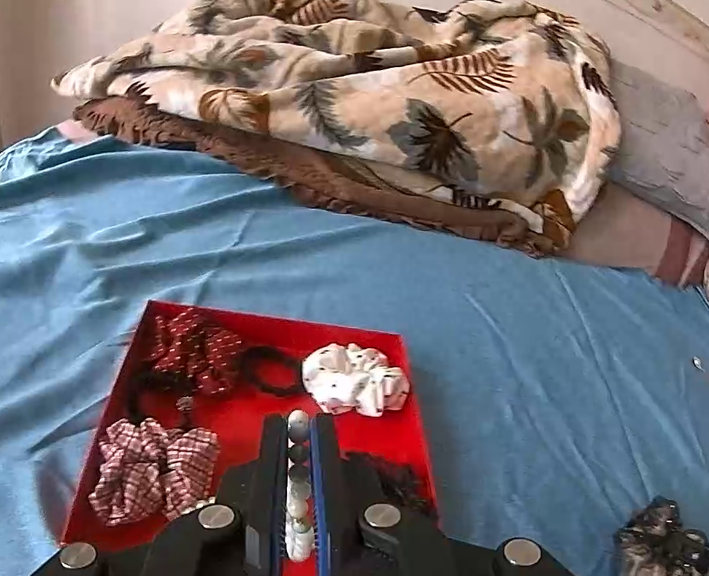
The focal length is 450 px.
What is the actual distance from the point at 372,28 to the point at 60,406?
28.28 inches

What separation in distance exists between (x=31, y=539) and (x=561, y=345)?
0.58m

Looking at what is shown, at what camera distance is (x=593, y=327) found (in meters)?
0.57

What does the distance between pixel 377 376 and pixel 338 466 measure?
0.825 feet

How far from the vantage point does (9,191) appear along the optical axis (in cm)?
48.7

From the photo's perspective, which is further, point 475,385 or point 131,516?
point 475,385

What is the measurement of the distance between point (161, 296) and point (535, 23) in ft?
2.67

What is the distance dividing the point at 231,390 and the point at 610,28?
3.474ft

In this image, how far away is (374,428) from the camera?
35.9cm

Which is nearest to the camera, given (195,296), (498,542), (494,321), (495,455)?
(498,542)

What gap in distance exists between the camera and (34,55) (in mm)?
811

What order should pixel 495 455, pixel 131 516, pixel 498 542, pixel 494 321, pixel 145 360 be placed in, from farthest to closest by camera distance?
pixel 494 321 > pixel 495 455 > pixel 145 360 > pixel 498 542 > pixel 131 516

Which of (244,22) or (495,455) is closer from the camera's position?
(495,455)

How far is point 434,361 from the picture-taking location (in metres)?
0.45

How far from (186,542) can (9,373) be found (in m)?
0.35

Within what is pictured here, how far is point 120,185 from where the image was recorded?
57.6cm

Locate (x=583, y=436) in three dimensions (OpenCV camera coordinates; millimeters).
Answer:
(244, 149, 410)

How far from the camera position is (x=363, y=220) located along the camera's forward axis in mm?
659

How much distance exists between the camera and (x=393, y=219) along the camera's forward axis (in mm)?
680

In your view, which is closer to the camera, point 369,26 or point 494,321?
point 494,321

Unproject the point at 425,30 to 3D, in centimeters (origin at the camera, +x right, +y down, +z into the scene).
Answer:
(15.1, -50.1, 76.7)

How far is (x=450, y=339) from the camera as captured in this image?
483 mm

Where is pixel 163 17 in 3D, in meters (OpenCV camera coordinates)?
(-0.399, -0.609, 0.796)
